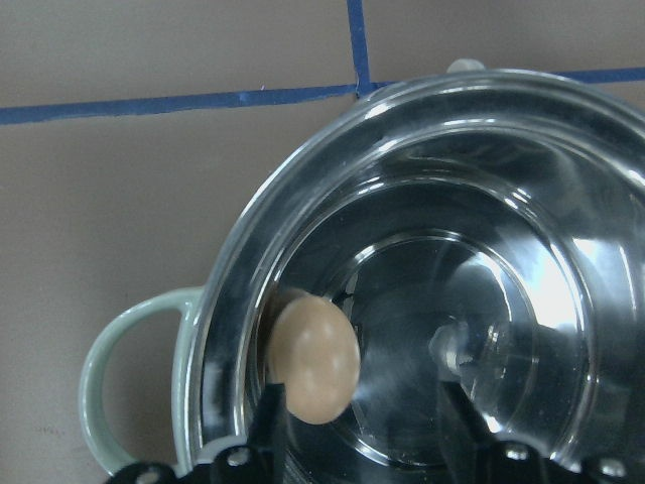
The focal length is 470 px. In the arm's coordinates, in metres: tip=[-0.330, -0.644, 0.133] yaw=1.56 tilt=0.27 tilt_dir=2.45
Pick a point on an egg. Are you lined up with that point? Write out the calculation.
Egg: pixel (312, 352)
Going straight down, the gripper lands at: (333, 381)
Offset right in the picture ≈ -0.009 m
Offset up in the picture ≈ 0.013 m
Picture right, in the arm's axes = (cos(yaw), sin(yaw)) = (cos(1.56), sin(1.56)) = (0.011, 1.000)
Picture up, in the arm's axes = (-sin(yaw), cos(yaw)) = (-1.000, 0.011)
Move = offset right · picture right + offset up · picture up = -0.009 · (0.011, 1.000) + 0.013 · (-1.000, 0.011) = (-0.013, -0.009) m
Goal = tip + move = (-0.330, -0.644) + (-0.013, -0.009) = (-0.343, -0.653) m
Length of the move = √((-0.013)² + (-0.009)²) = 0.016 m
Lined up (within 0.02 m)? 0.016 < 0.02, so yes
